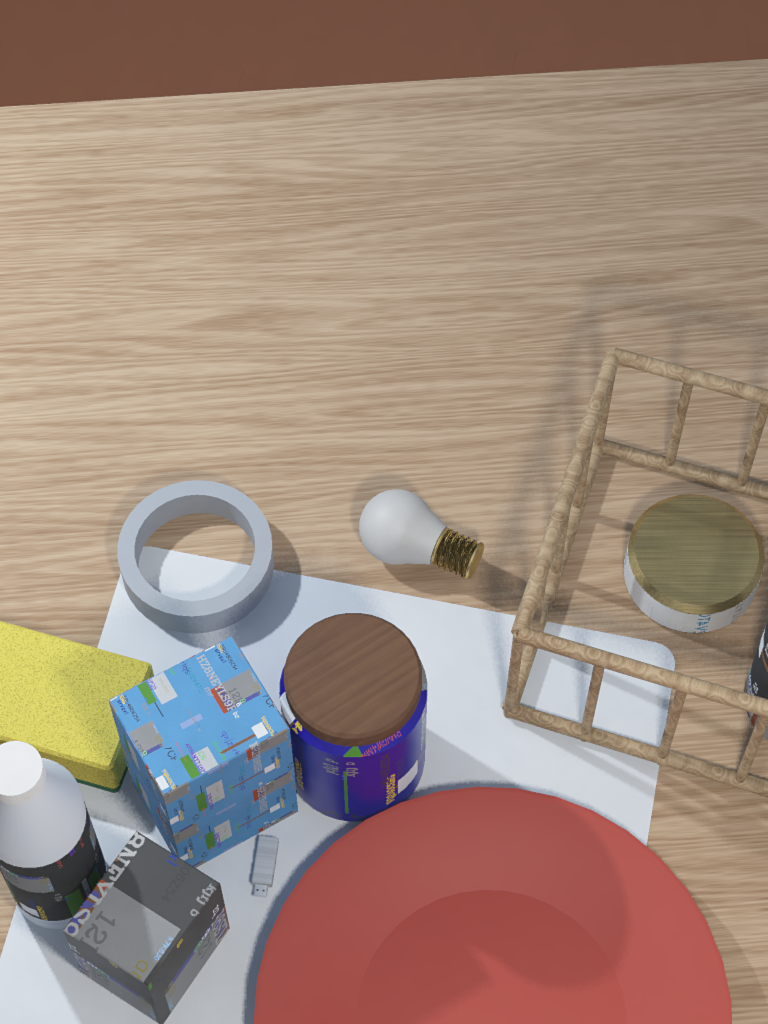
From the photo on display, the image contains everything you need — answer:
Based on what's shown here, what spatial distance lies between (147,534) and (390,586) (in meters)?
0.160

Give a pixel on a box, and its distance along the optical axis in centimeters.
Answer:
(207, 752), 110.2 centimeters

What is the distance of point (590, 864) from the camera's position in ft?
3.894

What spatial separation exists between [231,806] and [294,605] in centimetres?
17.4

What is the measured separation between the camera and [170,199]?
4.743 feet

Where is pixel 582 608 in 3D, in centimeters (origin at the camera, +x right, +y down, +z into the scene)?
(12.5, 6.1, 128.5)

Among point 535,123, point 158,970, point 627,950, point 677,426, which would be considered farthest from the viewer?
point 535,123

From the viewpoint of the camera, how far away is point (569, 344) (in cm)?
138.4

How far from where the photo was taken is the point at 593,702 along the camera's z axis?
1.189 metres

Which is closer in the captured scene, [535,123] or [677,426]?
[677,426]

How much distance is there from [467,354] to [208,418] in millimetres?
181

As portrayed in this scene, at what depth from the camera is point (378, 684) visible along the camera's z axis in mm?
1122

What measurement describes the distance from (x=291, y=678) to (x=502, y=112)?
544 millimetres

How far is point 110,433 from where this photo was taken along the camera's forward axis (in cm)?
135.0

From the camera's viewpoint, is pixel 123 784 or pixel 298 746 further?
pixel 123 784

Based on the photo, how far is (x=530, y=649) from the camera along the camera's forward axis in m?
1.259

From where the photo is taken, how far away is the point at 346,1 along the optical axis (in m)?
2.611

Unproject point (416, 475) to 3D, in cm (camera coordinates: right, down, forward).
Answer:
(2.1, -2.4, 133.3)
